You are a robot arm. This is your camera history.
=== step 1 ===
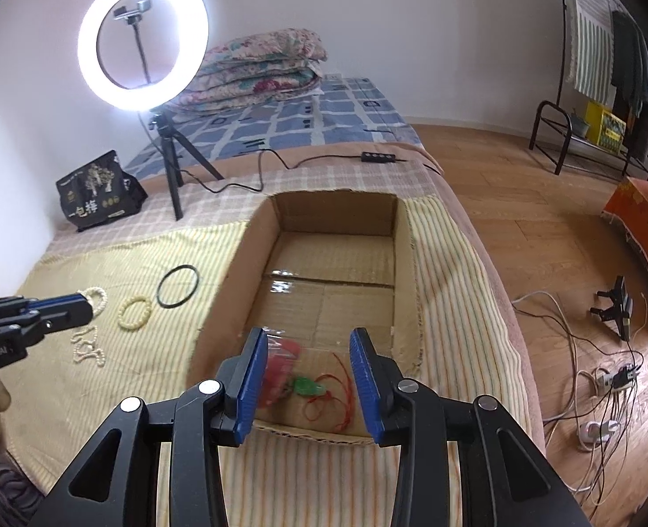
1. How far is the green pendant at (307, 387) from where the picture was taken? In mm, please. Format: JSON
{"estimate_mm": 223}
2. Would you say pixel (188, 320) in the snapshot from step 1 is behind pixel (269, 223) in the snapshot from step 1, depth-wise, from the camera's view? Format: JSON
{"estimate": false}
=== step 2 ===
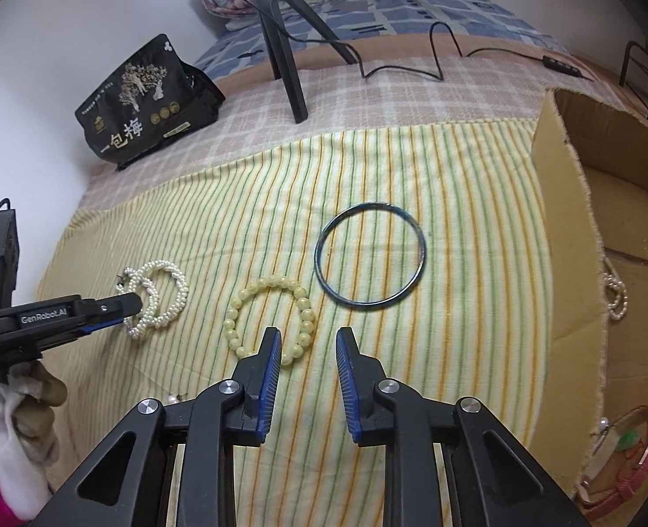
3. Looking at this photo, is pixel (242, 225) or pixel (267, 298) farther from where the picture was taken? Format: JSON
{"estimate": "pixel (242, 225)"}
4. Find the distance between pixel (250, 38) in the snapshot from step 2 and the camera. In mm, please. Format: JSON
{"estimate_mm": 547}
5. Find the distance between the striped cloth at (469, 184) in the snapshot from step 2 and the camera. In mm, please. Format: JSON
{"estimate_mm": 164}
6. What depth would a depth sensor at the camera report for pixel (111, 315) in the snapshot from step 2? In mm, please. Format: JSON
{"estimate_mm": 156}
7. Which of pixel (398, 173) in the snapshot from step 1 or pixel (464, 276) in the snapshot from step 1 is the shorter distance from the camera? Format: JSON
{"estimate": "pixel (464, 276) in the snapshot from step 1"}
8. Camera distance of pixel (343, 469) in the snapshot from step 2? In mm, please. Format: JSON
{"estimate_mm": 115}
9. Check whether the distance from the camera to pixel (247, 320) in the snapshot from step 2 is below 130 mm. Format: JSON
{"estimate": false}
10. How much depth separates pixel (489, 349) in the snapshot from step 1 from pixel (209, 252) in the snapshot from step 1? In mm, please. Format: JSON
{"estimate_mm": 134}
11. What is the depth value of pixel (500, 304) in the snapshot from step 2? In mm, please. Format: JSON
{"estimate_mm": 127}
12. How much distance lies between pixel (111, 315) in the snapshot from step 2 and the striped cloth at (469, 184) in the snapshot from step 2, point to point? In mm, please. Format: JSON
{"estimate_mm": 276}
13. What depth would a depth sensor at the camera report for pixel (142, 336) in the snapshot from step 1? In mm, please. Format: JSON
{"estimate_mm": 278}
